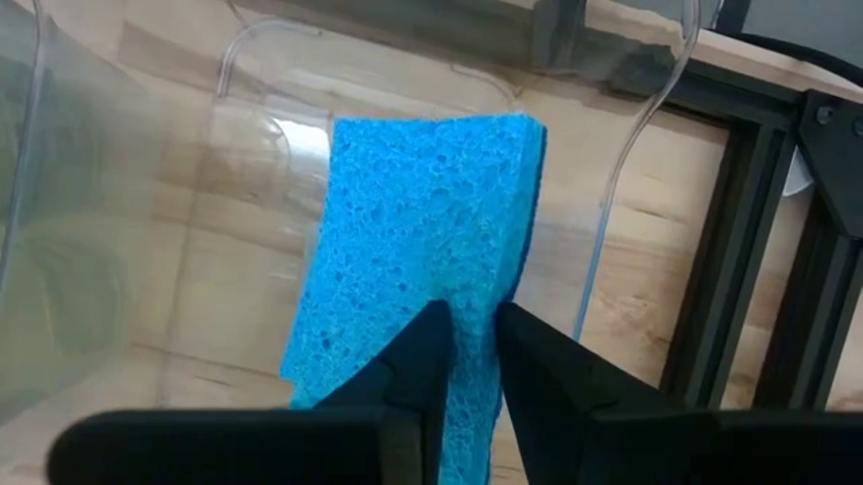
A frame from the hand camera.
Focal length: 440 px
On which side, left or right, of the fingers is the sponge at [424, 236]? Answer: left
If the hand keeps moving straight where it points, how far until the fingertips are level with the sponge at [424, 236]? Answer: 0.7 cm
